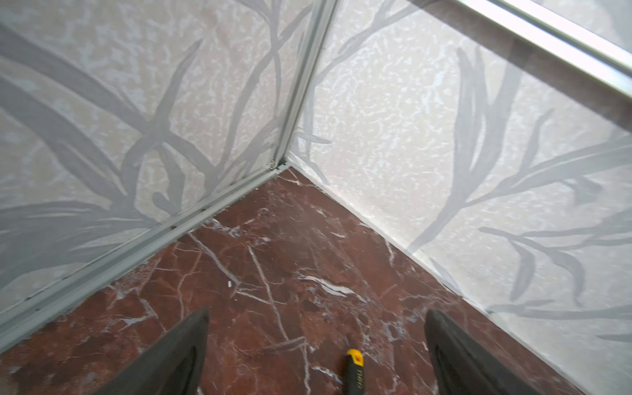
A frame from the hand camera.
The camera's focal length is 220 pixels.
How far past the fingertips, in the pointing direction, is the black-yellow handle near (354, 367), in cm? Tell me briefly. 9.4 centimeters in the pointing direction.
Where's the black-yellow handle near (354, 367) relative to the claw, left or right? Tell me briefly. From what I can see, right.
